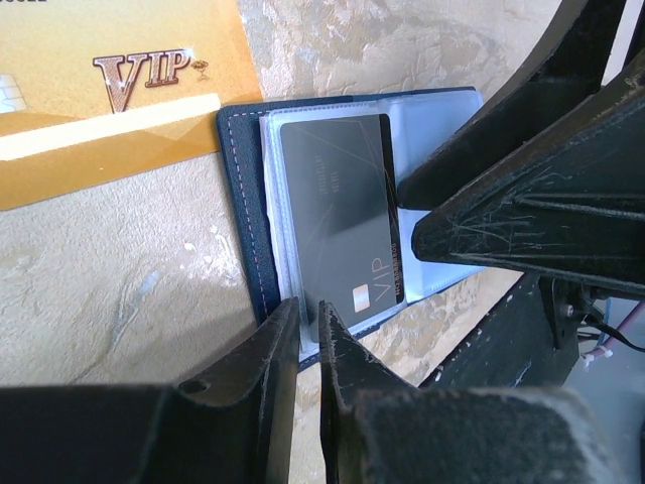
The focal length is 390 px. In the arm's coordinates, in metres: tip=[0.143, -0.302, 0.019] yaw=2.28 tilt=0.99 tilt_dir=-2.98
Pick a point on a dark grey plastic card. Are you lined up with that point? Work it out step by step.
Dark grey plastic card: pixel (339, 163)
Where the gripper would land, going straight down: (303, 309)
Error right in the picture: about 0.013 m
Error up in the picture: about 0.056 m
Picture right, in the arm's axes = (cos(yaw), sin(yaw)) = (cos(2.28), sin(2.28)) = (-0.651, 0.759)
Picture up, in the arm's axes = (-sin(yaw), cos(yaw)) = (-0.759, -0.651)
Move = error right * picture right + error up * picture up = 0.013 * (-0.651, 0.759) + 0.056 * (-0.759, -0.651) = (-0.051, -0.027) m
Target = tip + move = (0.143, -0.302) + (-0.051, -0.027) = (0.092, -0.329) m
Distance to move = sqrt((-0.051)^2 + (-0.027)^2) = 0.058 m
Lined up (within 0.02 m)? 0.058 >= 0.02, so no
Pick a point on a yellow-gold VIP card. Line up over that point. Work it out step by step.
Yellow-gold VIP card: pixel (115, 85)
Where the gripper would land, going straight down: (303, 309)
Error right in the picture: about -0.063 m
Error up in the picture: about 0.071 m
Picture right, in the arm's axes = (cos(yaw), sin(yaw)) = (cos(2.28), sin(2.28)) = (-0.651, 0.759)
Picture up, in the arm's axes = (-sin(yaw), cos(yaw)) = (-0.759, -0.651)
Move = error right * picture right + error up * picture up = -0.063 * (-0.651, 0.759) + 0.071 * (-0.759, -0.651) = (-0.013, -0.094) m
Target = tip + move = (0.143, -0.302) + (-0.013, -0.094) = (0.130, -0.396) m
Distance to move = sqrt((-0.013)^2 + (-0.094)^2) = 0.095 m
Lined up already (within 0.02 m)? 0.095 >= 0.02, so no
